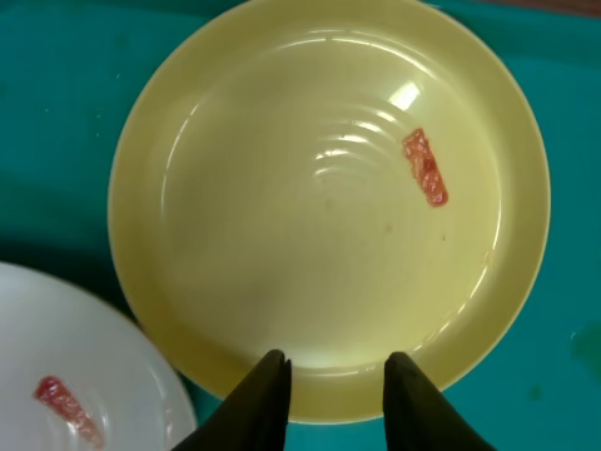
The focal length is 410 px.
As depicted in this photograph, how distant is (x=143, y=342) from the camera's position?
175 mm

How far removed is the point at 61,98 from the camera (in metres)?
0.18

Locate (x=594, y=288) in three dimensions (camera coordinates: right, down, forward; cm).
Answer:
(16.2, 3.5, 20.8)

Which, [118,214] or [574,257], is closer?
[118,214]

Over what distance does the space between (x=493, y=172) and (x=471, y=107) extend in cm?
3.3

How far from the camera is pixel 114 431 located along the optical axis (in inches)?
7.79

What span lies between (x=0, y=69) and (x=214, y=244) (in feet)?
0.37

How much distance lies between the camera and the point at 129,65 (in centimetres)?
17.9

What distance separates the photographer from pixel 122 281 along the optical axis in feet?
0.59

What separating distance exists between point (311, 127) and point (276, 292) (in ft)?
0.26

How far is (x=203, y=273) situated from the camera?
0.640 feet

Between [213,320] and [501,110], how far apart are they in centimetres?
16.2

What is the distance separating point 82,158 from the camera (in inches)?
7.29

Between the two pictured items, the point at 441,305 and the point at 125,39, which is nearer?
the point at 125,39

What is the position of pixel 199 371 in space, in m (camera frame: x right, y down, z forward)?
(-0.045, 0.066, 0.187)

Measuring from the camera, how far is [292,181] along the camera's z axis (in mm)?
188
